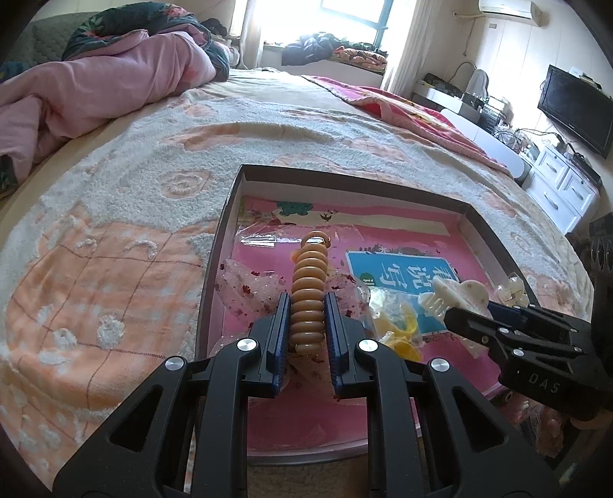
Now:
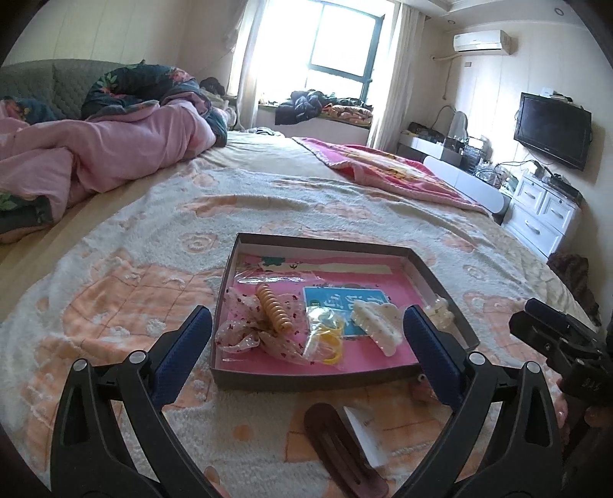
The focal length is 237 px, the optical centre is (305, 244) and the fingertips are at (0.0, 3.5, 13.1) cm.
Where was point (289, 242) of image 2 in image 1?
[317, 180]
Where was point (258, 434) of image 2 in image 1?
out of view
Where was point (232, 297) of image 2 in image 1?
[232, 283]
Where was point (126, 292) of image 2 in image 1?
[76, 270]
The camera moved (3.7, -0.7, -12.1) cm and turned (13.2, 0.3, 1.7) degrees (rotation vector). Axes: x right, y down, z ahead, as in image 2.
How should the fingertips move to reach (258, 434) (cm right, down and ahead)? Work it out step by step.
Same point in image 1: out of view, so can't triangulate
Depth ~ 14.3 cm
Right of the camera ~ -3.8 cm
Down from the camera ~ 15.4 cm
From the fingertips = (right, down, depth) - fingertips = (-3.8, 15.4, 14.3) - (0.0, 3.5, 13.1) = (-3.8, 11.9, 1.2) cm
If I closed now, would that point be between the fingertips? no
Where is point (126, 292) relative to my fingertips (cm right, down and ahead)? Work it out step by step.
Same point in image 1: (76, 270)
Lens distortion: too large to triangulate
Depth ~ 24.3 cm
Right of the camera ~ -23.8 cm
Down from the camera ~ 6.4 cm
From the fingertips = (right, down, depth) - fingertips = (-23.8, 6.4, 24.3) - (0.0, 3.5, 13.1) = (-23.8, 2.9, 11.2) cm
If I closed now, would that point be between the fingertips? no
